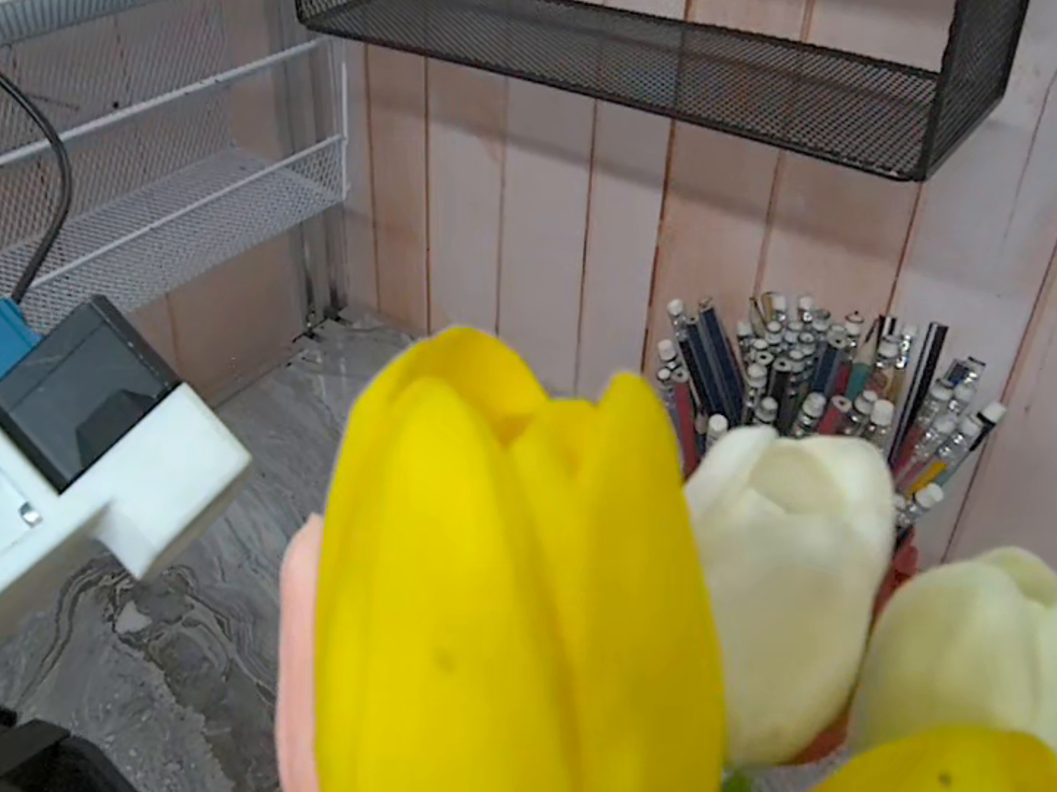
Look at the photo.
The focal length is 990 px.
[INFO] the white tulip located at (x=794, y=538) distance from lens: 12.6cm
